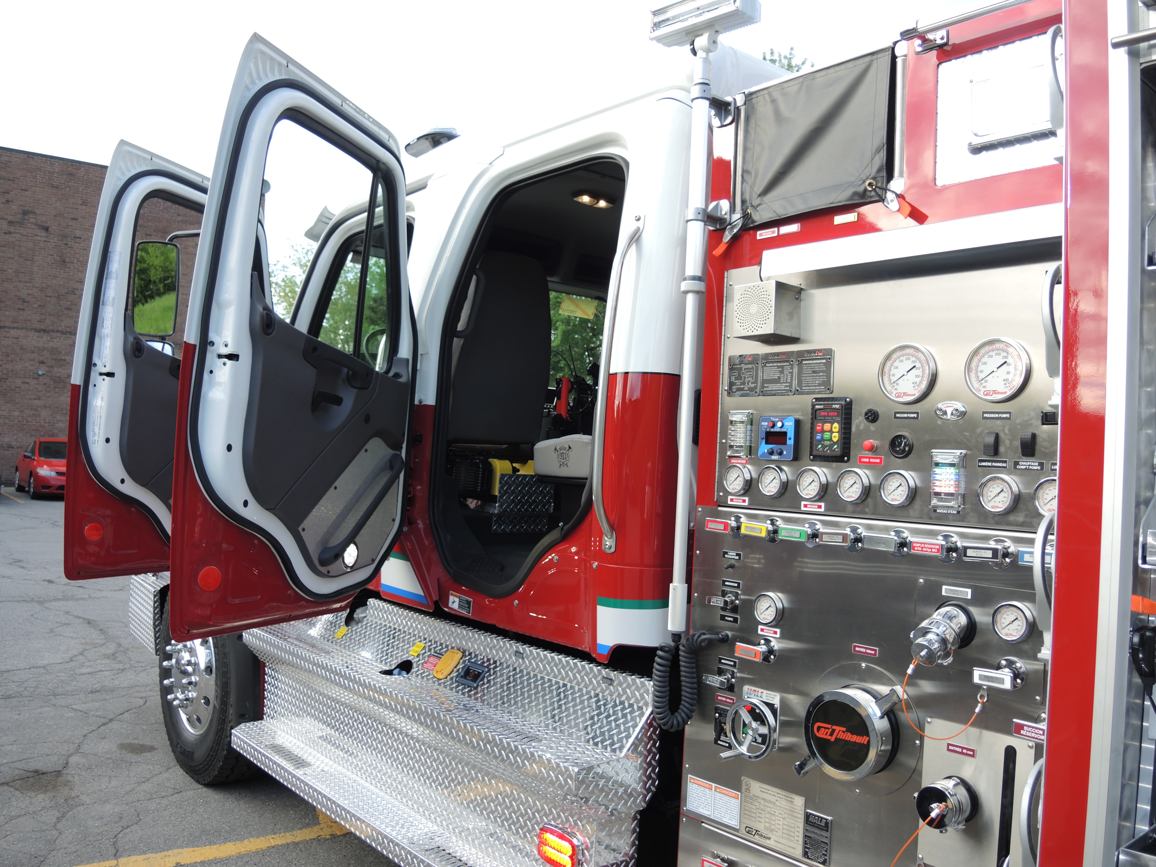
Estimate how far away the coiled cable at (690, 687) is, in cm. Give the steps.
Endpoints: (705, 632), (659, 726)
Physical size ≈ 22.7 cm
Size in pixels = sqrt((705 - 659)^2 + (726 - 632)^2) = 105 px
Focal length ≈ 940 px
Depth = focal length * physical size / size in pixels = 940 * 22.7 / 105 = 203.2 cm
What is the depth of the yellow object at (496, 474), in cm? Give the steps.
Endpoints: (494, 458), (495, 495)
Physical size ≈ 14.7 cm
Size in pixels = sqrt((495 - 494)^2 + (495 - 458)^2) = 37 px
Depth = focal length * physical size / size in pixels = 940 * 14.7 / 37 = 373.5 cm
